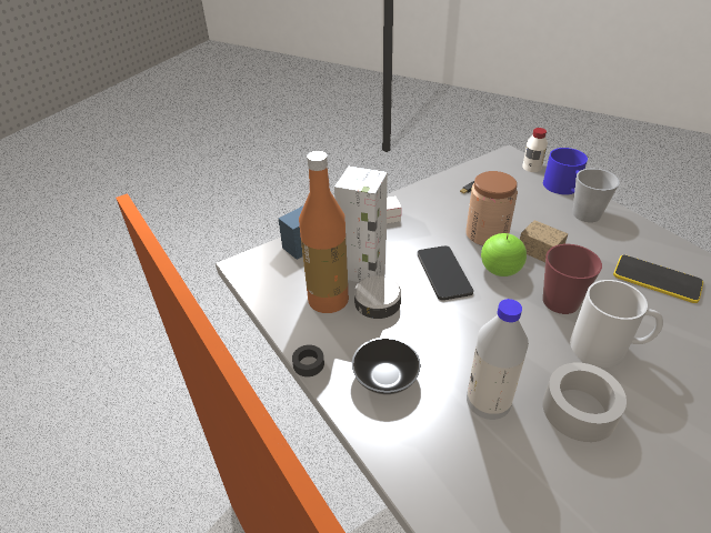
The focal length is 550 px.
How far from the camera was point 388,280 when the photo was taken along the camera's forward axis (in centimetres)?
100.1

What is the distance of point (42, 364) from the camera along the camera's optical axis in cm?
208.8

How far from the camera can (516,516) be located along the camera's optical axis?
27.83 inches

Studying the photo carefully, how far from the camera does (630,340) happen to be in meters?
0.85

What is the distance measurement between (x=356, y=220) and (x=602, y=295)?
0.43 metres

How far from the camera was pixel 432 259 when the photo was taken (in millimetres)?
1083

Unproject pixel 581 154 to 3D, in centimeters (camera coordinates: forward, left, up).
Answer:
(125.1, -51.8, 25.6)

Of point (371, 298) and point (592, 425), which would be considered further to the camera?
point (371, 298)

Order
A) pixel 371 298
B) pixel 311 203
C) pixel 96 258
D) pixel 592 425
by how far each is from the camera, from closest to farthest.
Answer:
pixel 592 425, pixel 311 203, pixel 371 298, pixel 96 258

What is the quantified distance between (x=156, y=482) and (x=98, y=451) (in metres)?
0.25

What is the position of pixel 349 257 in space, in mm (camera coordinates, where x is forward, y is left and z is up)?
(1014, 11, 18)

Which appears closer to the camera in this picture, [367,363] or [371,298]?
[367,363]

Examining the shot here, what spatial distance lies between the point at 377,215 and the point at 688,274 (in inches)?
23.88

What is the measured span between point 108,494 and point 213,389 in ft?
3.92

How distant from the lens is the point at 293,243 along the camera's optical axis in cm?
108.0

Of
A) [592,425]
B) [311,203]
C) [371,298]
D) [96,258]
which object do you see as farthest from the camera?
[96,258]

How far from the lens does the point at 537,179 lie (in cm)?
130.8

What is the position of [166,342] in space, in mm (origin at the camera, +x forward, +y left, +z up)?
(2158, 749, -301)

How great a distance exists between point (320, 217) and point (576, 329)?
0.46 meters

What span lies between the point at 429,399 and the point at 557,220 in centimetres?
55.8

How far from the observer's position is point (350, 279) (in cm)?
105.1

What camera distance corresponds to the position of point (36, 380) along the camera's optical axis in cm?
203.3
